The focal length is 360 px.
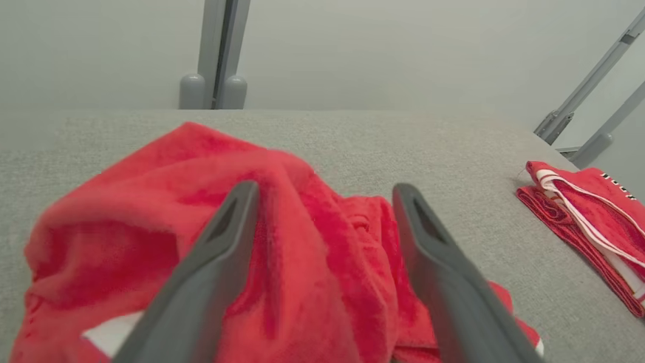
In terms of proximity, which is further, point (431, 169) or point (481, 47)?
point (481, 47)

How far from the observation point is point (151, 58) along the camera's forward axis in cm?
54.1

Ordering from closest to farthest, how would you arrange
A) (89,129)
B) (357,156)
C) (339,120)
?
(89,129) < (357,156) < (339,120)

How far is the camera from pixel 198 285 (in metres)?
0.072

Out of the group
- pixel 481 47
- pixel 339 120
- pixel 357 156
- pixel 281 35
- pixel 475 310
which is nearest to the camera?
pixel 475 310

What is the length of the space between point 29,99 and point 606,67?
4.237 feet

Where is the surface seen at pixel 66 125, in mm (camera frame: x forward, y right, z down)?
(275, -193, -43)

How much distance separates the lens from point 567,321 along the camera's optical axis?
270 millimetres

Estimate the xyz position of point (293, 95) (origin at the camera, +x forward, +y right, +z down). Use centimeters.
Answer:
(69.0, -5.4, -16.5)

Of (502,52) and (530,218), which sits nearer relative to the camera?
(530,218)

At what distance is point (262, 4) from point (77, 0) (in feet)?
0.796

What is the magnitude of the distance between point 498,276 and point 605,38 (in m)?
0.988

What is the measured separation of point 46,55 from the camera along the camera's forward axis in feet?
1.595

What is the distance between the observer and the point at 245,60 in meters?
0.603

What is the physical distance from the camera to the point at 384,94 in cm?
77.0

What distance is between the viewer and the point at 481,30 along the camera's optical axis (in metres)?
0.732

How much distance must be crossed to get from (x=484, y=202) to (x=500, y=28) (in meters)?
0.573

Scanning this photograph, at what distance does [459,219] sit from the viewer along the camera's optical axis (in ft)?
1.043

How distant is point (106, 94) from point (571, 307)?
64.0 cm

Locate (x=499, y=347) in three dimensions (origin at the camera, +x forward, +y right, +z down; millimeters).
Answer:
(61, 30, 28)

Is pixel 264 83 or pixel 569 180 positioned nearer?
pixel 569 180

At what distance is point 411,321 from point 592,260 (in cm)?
25.2

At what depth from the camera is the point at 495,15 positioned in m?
0.716
